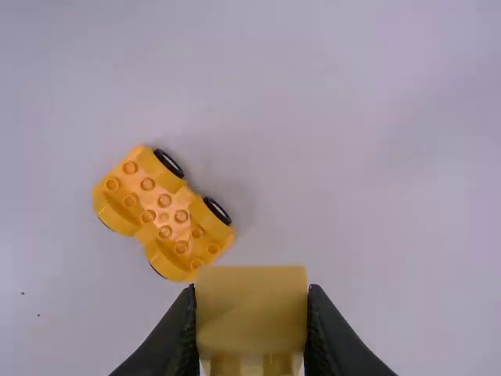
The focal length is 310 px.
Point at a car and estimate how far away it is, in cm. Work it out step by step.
Position in the image: (145, 201)
Opposite edges: (114, 167), (210, 262)
Apparent size = sqrt((210 - 114)^2 + (262 - 167)^2) = 135 px
Actual size ≈ 9.0 cm
Depth = focal length * actual size / apparent size = 310 * 9.0 / 135 = 20.7 cm
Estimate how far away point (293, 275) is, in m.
0.089
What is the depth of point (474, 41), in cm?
23.1
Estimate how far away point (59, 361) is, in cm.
23.9
